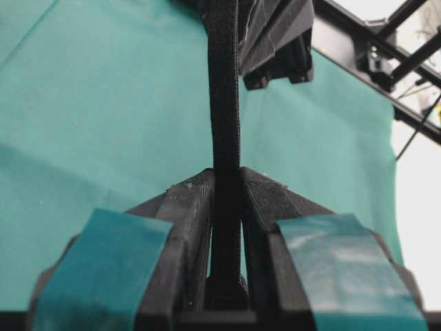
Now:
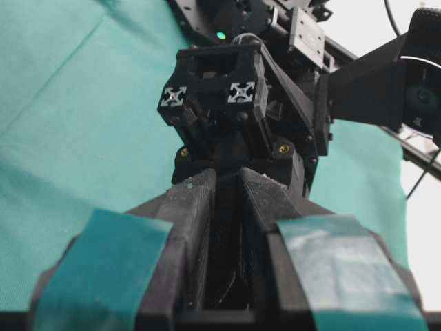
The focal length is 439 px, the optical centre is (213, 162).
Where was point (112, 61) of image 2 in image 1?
[88, 21]
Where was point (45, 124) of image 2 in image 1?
[16, 90]
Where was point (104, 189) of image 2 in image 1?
[81, 157]
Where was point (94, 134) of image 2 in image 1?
[69, 99]
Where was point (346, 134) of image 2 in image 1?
[336, 95]
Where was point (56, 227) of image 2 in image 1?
[31, 199]
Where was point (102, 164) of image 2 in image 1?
[78, 131]
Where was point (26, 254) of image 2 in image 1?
out of view
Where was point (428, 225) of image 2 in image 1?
[417, 186]
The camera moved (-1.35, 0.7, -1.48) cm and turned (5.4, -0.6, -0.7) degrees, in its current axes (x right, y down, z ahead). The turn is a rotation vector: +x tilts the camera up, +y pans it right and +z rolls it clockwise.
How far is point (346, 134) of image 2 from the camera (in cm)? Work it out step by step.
In image 1: (336, 95)
Lens distortion: small
With the camera's turn undone = (336, 95) rotated by (-5.4, 0.6, 0.7) degrees = (340, 138)
Disparity in x = 340 - 346 = -6 px, too small to triangulate
Depth ≈ 73.3 cm
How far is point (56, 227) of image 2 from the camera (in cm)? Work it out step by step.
In image 1: (31, 199)
Lens distortion: small
With the camera's turn undone = (31, 199) rotated by (-5.4, 0.6, 0.7) degrees = (33, 239)
Disparity in x = 33 - 56 = -23 px
Pixels from centre = 33 - 213 = -180 px
Depth = (focal length · move right - pixels from centre · move ahead) / disparity = (439 · (-1.35) - (-180) · (-1.48)) / (-23) = (-592.65 - 266.4) / (-23) = -859.05 / (-23) = 37.4 cm
